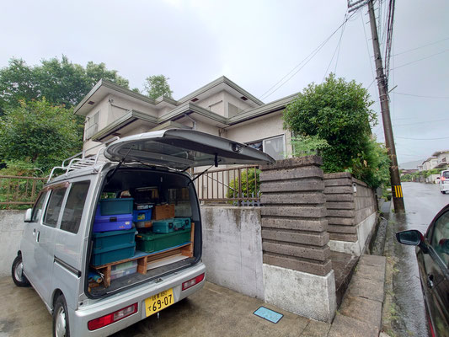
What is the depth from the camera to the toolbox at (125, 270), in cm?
228.3
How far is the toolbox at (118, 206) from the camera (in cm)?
222.5
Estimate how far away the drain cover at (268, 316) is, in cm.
247.1
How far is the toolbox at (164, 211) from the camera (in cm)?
300.6
